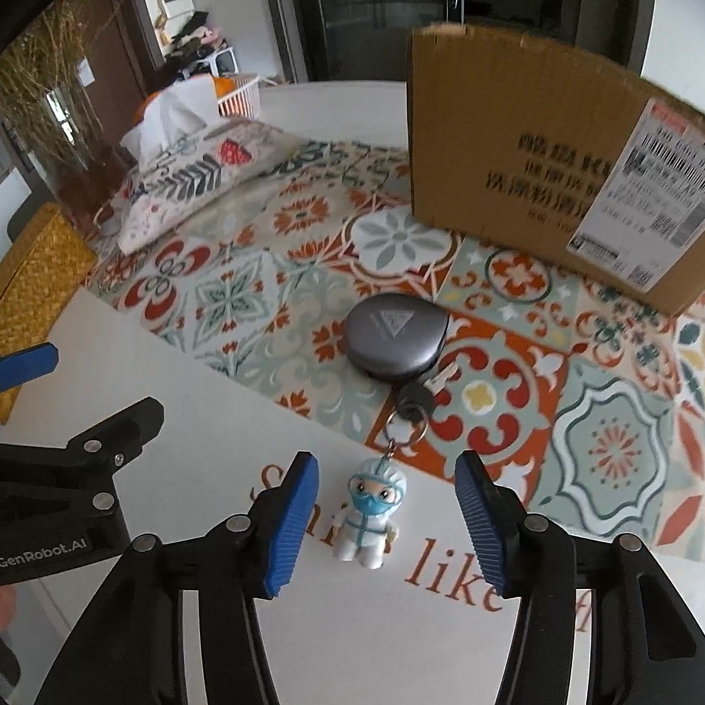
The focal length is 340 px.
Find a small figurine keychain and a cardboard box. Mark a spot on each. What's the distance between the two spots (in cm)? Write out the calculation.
Small figurine keychain: pixel (376, 488), depth ≈ 14.8 cm
Cardboard box: pixel (545, 150), depth ≈ 14.5 cm
Gap in the image plane ≈ 20.5 cm
Depth gap = 14.8 - 14.5 = 0.3 cm
Total distance = √(gap in the image plane² + depth gap²) = √(20.5² + 0.3²) = 20.5 cm
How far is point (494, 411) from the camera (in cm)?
17.8
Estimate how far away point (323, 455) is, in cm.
17.4
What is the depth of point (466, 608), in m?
0.134
